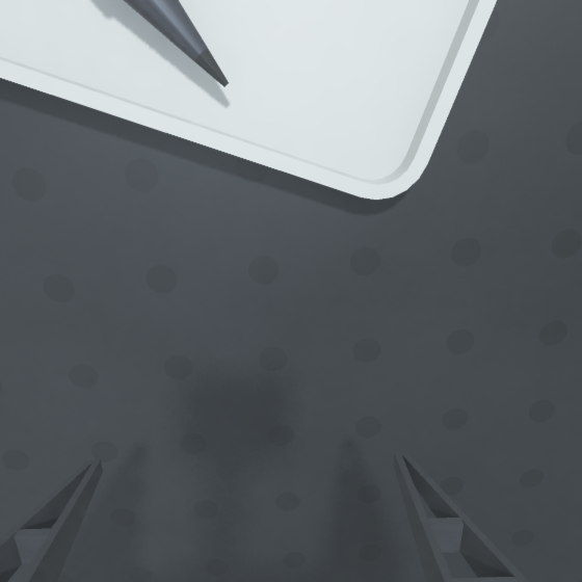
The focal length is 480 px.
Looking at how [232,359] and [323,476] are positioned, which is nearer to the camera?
[232,359]

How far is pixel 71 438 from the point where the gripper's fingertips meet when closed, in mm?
106

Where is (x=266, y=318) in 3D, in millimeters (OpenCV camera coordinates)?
(-9, 11, 183)

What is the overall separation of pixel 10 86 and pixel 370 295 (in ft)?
0.454

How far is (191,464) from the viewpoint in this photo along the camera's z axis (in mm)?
208

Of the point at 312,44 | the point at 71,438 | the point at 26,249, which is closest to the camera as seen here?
the point at 312,44

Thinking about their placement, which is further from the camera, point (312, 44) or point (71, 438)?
point (71, 438)

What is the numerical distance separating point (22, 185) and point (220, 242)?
6.8cm

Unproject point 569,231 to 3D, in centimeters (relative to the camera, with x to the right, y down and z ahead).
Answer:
(10.2, -2.2, 17.6)

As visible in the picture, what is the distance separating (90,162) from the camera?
0.520 feet

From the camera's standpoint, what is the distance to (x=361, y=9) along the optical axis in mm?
143

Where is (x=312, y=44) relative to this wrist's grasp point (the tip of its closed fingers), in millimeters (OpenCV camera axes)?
(18, -123, 14)

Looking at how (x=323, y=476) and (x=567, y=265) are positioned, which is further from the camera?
(x=323, y=476)

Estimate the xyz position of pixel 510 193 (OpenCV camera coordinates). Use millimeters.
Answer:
(78, -34, 169)

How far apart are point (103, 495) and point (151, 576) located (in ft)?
0.178

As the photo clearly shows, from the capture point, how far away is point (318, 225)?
170mm

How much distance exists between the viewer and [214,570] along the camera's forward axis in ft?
0.763

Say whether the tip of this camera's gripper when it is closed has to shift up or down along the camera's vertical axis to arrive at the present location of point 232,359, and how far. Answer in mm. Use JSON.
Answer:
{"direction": "up", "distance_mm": 20}

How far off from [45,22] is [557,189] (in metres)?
0.175

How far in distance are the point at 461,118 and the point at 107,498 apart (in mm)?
211

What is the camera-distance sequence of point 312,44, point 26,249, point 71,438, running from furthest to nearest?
point 71,438
point 26,249
point 312,44

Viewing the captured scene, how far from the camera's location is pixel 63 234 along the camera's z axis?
0.167 meters

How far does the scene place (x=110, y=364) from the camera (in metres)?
0.187

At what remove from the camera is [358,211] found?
6.66 inches

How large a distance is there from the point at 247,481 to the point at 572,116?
0.624ft

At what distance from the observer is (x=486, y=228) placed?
0.570 ft

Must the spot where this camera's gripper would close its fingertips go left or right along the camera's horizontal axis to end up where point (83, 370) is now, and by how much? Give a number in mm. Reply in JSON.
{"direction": "left", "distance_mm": 70}
